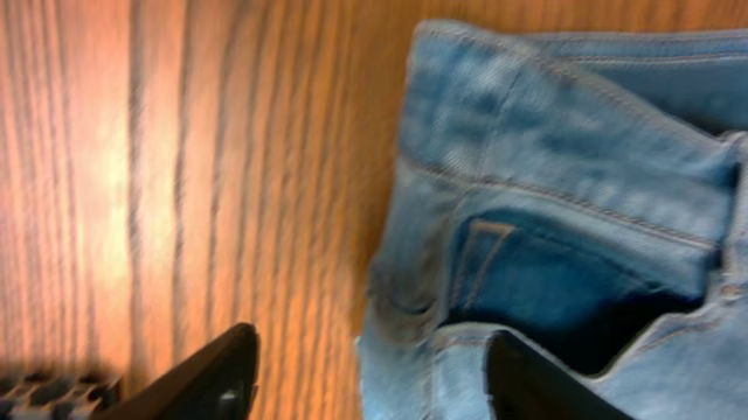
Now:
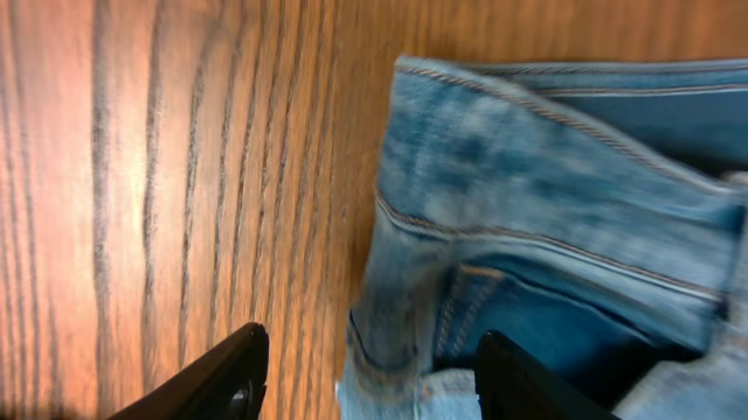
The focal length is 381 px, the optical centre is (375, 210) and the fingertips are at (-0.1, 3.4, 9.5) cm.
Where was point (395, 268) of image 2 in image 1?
[415, 217]
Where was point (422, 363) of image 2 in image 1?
[439, 314]
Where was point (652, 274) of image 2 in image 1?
[653, 226]
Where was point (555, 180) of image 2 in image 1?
[563, 135]
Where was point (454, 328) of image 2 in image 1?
[468, 283]
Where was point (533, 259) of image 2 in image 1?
[543, 213]
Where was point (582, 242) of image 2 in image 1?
[588, 195]
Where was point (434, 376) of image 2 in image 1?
[449, 328]
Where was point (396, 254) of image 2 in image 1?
[416, 204]
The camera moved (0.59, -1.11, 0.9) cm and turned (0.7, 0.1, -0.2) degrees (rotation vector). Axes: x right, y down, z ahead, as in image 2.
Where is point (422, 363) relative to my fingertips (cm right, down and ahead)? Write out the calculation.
Match in image 1: (439, 314)
Lens distortion: small
Without the rotation = (439, 314) rotated by (-0.7, -0.1, 0.2) degrees = (438, 319)
Parallax in y = 319 - 363 = -44 px
Pixels from centre = 319 - 210 = 109 px
Depth = (focal length * move down - pixels from centre * move ahead) / parallax = (381 * (-1.11) - 109 * 0.9) / (-44) = (-422.91 - 98.1) / (-44) = -521.01 / (-44) = 11.8 cm
Right of the camera = (x - centre x) * depth / focal length = (422 - 375) * 11.8 / 381 = 1.5 cm
Down from the camera = (y - centre y) * depth / focal length = (363 - 210) * 11.8 / 381 = 4.7 cm
From the fingertips = (right, down, depth) - fingertips = (1.5, 4.7, 11.8) - (-0.1, 3.4, 9.5) = (1.6, 1.3, 2.3) cm
If I closed now, would that point be between the fingertips? no
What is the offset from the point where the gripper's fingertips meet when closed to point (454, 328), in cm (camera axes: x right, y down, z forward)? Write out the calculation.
Match in image 1: (468, 283)
Lens distortion: small
Without the rotation = (468, 283) rotated by (-0.7, -0.1, 0.2) degrees = (467, 288)
Parallax in y = 288 - 328 = -40 px
Pixels from centre = 288 - 210 = 78 px
Depth = (focal length * move down - pixels from centre * move ahead) / parallax = (381 * (-1.11) - 78 * 0.9) / (-40) = (-422.91 - 70.2) / (-40) = -493.11 / (-40) = 12.3 cm
Right of the camera = (x - centre x) * depth / focal length = (454 - 375) * 12.3 / 381 = 2.6 cm
Down from the camera = (y - centre y) * depth / focal length = (328 - 210) * 12.3 / 381 = 3.8 cm
From the fingertips = (right, down, depth) - fingertips = (2.6, 3.8, 12.3) - (-0.1, 3.4, 9.5) = (2.7, 0.4, 2.8) cm
If I closed now, would that point be between the fingertips? no
